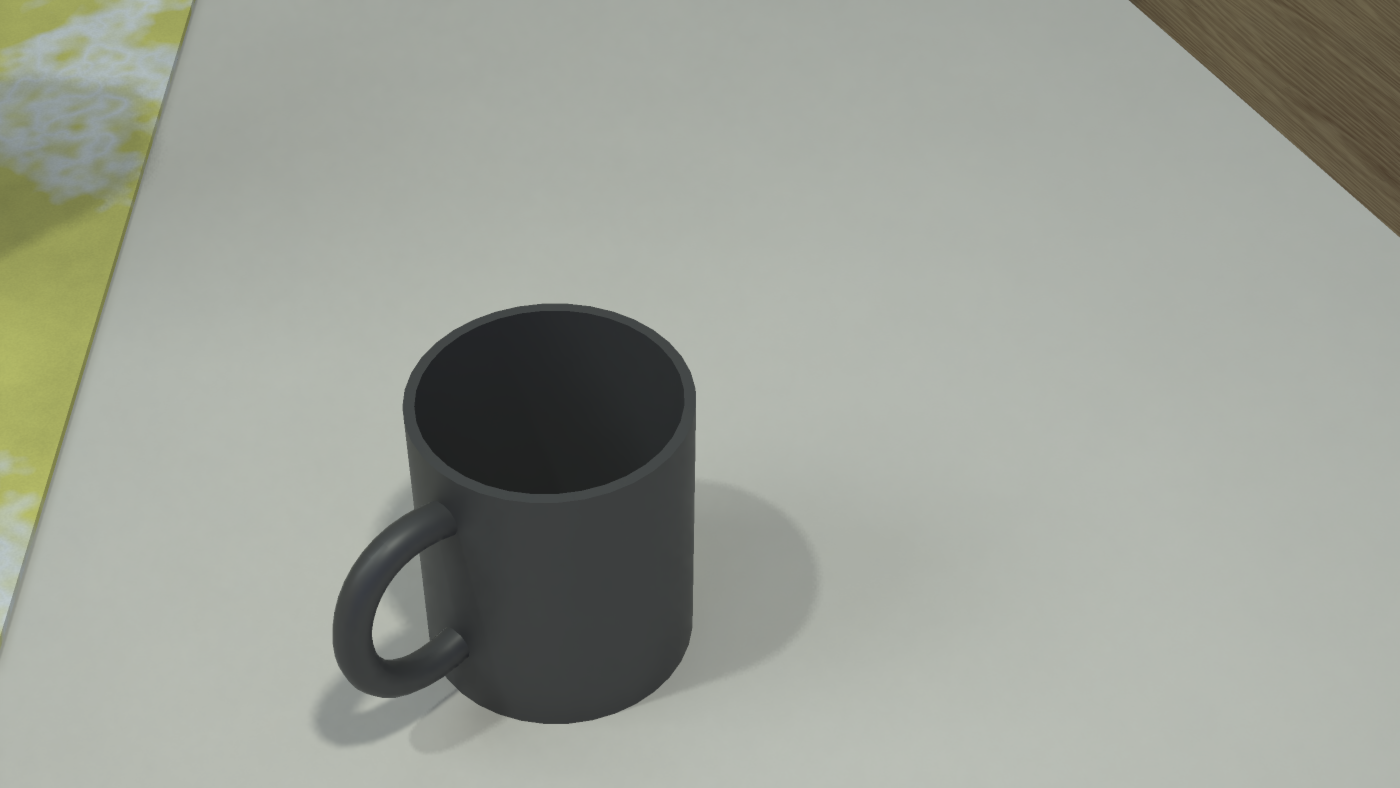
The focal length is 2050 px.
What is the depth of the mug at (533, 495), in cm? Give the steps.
Actual span ≈ 11.2 cm
Edge pixels: (497, 713), (565, 304)
Span in the image = √((565 - 497)² + (713 - 304)²) = 415 px
Distance = focal length × actual span / span in the image = 2050 × 11.2 / 415 = 55.3 cm
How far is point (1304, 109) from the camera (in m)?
2.145
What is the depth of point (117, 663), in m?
0.569
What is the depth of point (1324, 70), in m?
2.199
